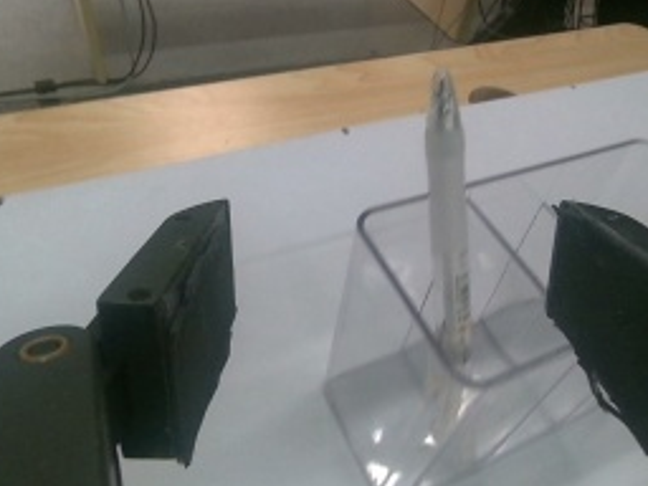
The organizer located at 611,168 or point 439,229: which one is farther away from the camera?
the organizer located at 611,168
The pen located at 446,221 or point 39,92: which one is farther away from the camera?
point 39,92
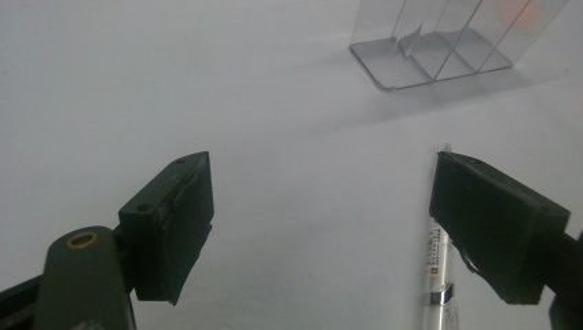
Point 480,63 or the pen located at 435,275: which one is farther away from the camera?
point 480,63
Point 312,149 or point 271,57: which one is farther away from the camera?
point 271,57
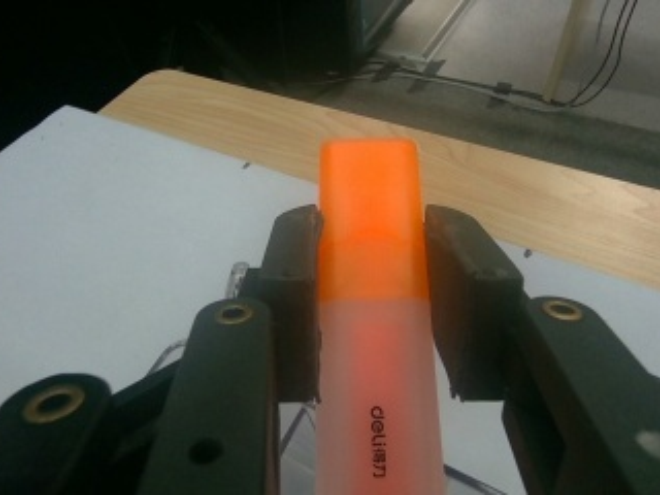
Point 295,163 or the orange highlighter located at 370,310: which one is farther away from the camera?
point 295,163
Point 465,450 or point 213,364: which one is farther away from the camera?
point 465,450
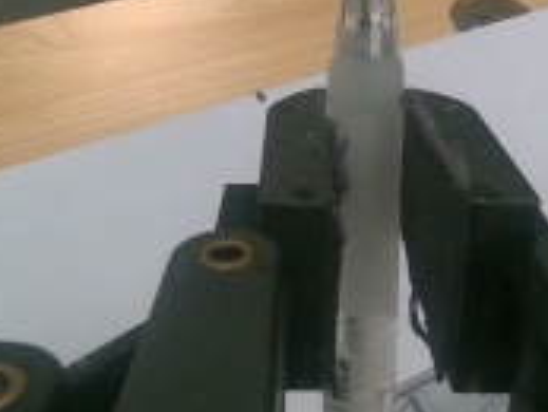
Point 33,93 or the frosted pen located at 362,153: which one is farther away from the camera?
point 33,93
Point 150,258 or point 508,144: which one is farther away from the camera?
point 508,144
